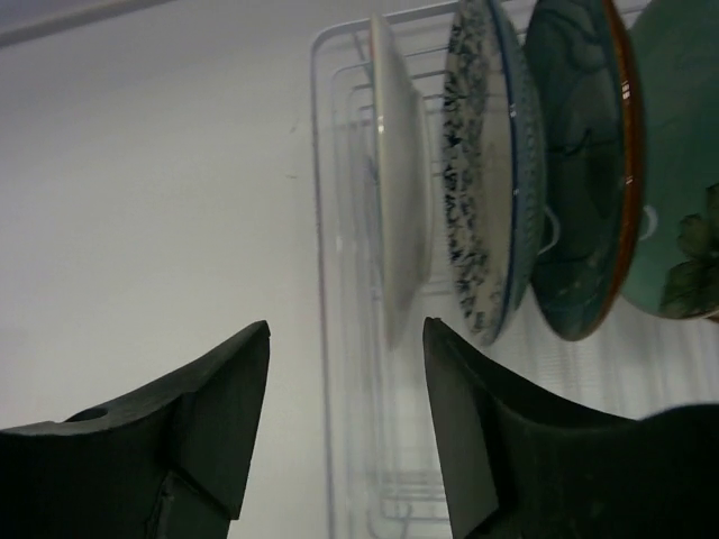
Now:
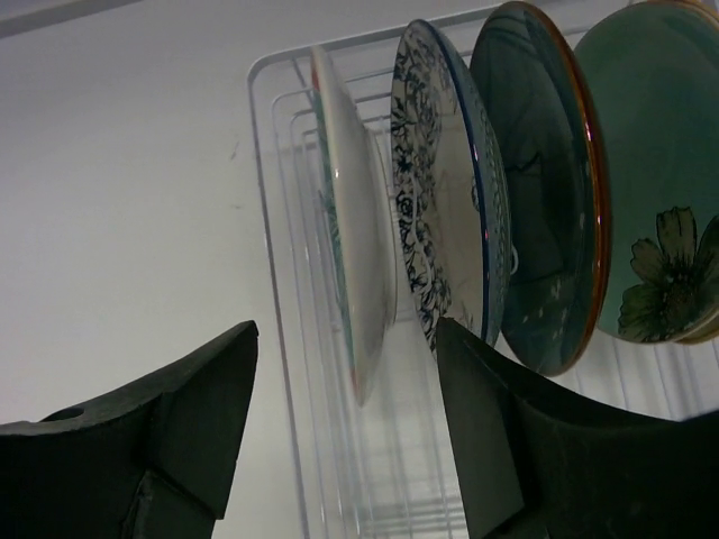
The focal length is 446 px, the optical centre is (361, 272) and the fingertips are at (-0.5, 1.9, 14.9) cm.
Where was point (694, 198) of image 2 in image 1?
out of view
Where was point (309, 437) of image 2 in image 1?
[341, 399]
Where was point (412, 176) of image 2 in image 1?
[460, 151]
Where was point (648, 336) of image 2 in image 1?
[688, 311]
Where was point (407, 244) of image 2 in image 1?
[450, 218]
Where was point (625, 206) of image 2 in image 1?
[676, 182]
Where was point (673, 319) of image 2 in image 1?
[715, 294]
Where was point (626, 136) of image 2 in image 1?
[683, 117]
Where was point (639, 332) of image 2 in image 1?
[679, 309]
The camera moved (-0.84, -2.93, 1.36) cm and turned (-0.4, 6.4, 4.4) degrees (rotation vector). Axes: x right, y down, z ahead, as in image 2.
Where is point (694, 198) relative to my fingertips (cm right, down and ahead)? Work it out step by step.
Same point in image 1: out of view, so can't triangulate
Depth ≈ 22.2 cm
Right of the camera ≈ 16.9 cm
Down from the camera ≈ -3.8 cm
Offset = (right, down, depth) − fingertips = (16.9, -3.8, 22.2) − (-0.5, 1.9, 14.9) = (17.4, -5.7, 7.3) cm
Between the fingers? no
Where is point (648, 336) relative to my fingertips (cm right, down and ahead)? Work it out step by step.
Same point in image 1: (688, 311)
Lens distortion: small
Corrected for the turn = (688, 311) rotated by (0.4, -6.4, -4.4) degrees = (619, 284)
Disparity in y = 284 − 336 = -52 px
Pixels from centre = 284 − 272 = 12 px
Depth = (focal length × move down − pixels from centre × move ahead) / disparity = (446 × (-2.93) − 12 × 1.36) / (-52) = (-1306.78 − 16.32) / (-52) = -1323.1 / (-52) = 25.4 cm
Right of the camera ≈ 16.6 cm
Down from the camera ≈ 3.7 cm
Offset = (right, down, depth) − fingertips = (16.6, 3.7, 25.4) − (-0.5, 1.9, 14.9) = (17.1, 1.8, 10.5) cm
Between the fingers? no
